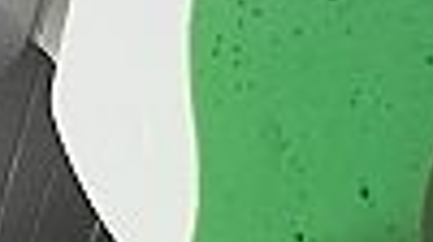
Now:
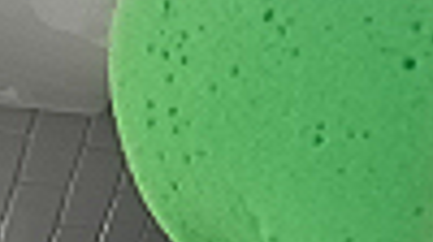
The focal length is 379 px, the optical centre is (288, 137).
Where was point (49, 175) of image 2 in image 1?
out of view
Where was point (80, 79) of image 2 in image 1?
out of view
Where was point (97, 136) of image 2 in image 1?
out of view
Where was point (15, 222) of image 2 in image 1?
out of view
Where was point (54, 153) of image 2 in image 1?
out of view
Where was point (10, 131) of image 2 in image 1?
out of view
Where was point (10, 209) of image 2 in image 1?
out of view
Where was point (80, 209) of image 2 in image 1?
out of view
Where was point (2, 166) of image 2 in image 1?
out of view
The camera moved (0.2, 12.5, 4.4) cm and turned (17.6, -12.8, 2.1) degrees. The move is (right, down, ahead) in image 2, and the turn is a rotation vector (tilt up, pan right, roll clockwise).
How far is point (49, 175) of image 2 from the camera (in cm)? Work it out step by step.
Same point in image 1: out of view, so can't triangulate
Depth ≈ 63.3 cm
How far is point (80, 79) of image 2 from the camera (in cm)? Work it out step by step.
Same point in image 1: out of view, so can't triangulate
Depth ≈ 44.8 cm
